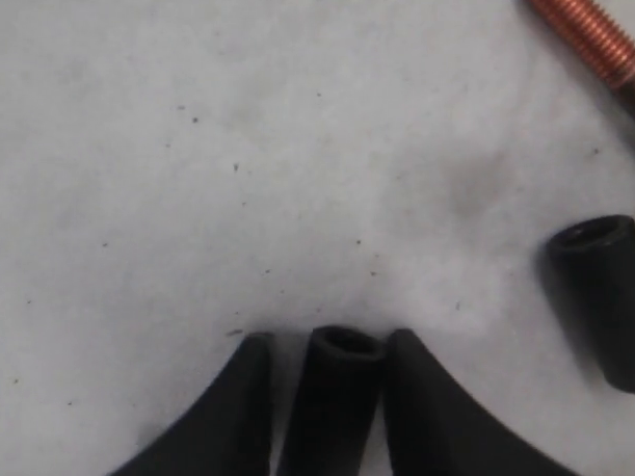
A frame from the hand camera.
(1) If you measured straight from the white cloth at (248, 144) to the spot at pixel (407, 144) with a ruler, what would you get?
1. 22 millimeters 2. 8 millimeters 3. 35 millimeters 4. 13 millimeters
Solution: 3
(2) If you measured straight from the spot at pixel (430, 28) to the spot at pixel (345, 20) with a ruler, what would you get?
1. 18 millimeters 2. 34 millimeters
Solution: 1
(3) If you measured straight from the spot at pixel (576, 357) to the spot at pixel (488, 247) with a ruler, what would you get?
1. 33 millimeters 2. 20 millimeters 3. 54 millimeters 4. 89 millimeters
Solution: 1
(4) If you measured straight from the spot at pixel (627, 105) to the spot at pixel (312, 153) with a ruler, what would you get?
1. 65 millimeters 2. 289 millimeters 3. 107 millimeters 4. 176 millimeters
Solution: 1
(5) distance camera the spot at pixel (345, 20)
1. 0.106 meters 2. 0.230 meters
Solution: 1
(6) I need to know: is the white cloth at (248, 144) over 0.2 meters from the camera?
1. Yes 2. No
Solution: 2
